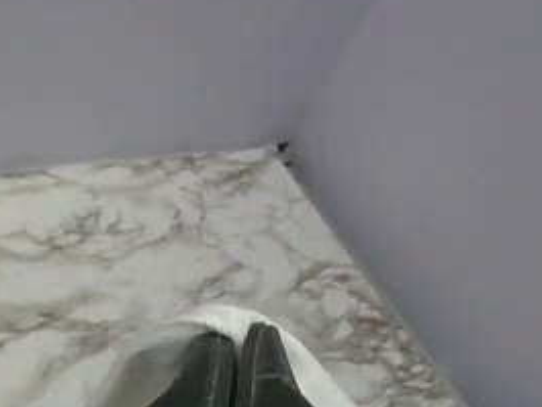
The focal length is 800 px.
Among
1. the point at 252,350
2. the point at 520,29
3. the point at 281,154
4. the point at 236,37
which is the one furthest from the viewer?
the point at 281,154

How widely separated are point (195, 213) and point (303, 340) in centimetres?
21.1

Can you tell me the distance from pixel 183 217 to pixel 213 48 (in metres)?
0.207

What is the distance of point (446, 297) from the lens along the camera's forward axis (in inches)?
40.39

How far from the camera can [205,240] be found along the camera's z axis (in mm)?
974

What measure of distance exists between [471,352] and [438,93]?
1.083ft

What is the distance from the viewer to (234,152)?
3.681ft

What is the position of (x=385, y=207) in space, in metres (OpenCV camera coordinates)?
(0.155, 0.006, 1.087)

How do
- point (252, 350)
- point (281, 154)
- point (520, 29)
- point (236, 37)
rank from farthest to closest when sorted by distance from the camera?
point (281, 154) > point (236, 37) > point (520, 29) > point (252, 350)

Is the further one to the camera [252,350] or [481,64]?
[481,64]

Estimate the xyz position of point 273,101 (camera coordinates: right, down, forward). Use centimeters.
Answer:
(0.3, -13.9, 111.0)

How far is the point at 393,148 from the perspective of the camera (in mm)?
1067

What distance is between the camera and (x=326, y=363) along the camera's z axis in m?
0.913

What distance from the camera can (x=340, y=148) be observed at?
1.138m

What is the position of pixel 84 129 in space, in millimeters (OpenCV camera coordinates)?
(-218, -86, 948)

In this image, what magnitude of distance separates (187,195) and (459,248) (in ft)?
1.145

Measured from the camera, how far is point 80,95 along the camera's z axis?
0.901 m

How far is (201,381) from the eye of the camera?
4.33 inches

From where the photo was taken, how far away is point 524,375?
955 mm

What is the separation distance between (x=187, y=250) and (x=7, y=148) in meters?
0.233

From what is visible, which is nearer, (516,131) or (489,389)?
(516,131)

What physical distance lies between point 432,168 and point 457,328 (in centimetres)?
20.7
